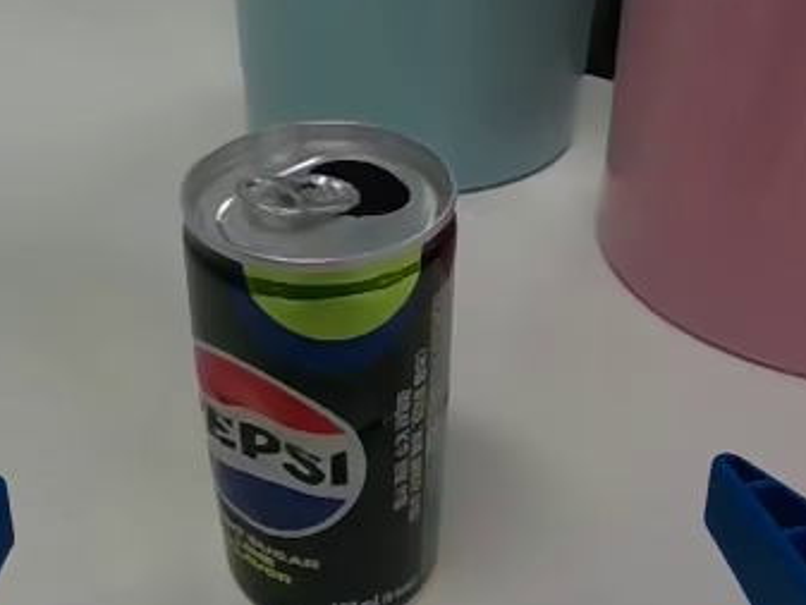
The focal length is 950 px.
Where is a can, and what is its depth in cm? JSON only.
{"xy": [321, 297], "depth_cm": 16.1}
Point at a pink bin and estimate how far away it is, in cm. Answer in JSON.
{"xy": [776, 127], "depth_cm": 25.1}
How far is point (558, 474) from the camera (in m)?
0.251
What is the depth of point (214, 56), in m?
0.494
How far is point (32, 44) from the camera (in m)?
0.510
